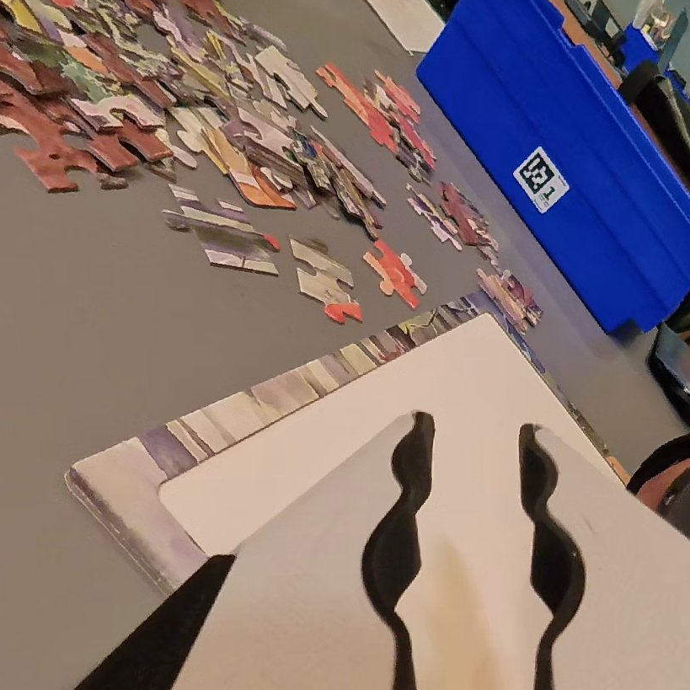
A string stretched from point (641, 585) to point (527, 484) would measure 4.8 cm.
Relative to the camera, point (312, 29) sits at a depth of 49.4 cm.
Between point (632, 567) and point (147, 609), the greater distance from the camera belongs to point (147, 609).
